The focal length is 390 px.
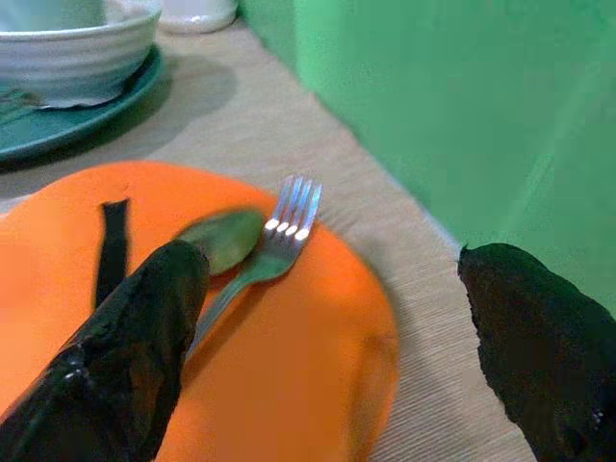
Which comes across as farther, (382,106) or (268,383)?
(382,106)

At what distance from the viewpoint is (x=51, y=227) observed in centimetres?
22.1

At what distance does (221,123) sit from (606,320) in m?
0.286

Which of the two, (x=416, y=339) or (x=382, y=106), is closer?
(x=416, y=339)

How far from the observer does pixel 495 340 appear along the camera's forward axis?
8.5 cm

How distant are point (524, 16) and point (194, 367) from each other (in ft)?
0.609

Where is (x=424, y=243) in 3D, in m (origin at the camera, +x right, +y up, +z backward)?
(0.066, -0.008, -0.218)

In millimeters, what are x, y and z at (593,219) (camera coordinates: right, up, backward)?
(100, 3, -135)

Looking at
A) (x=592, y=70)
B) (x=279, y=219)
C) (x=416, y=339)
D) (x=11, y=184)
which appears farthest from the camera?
(x=11, y=184)

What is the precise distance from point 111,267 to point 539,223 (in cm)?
20.5

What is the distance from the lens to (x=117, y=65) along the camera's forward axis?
28.2cm

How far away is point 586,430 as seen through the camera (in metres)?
0.060

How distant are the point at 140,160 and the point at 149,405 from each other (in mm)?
242

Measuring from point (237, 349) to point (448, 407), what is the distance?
91 mm

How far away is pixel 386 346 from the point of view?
166 millimetres

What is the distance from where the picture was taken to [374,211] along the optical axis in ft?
0.777

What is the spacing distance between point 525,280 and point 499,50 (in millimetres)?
114

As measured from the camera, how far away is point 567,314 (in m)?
0.067

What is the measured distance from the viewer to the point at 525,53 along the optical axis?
0.141m

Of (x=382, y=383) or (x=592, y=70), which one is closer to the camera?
(x=592, y=70)

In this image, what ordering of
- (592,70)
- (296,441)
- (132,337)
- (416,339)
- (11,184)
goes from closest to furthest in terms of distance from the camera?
(132,337)
(592,70)
(296,441)
(416,339)
(11,184)

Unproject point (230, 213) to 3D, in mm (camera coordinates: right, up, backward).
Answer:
(-43, 9, -218)

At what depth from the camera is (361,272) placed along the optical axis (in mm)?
195
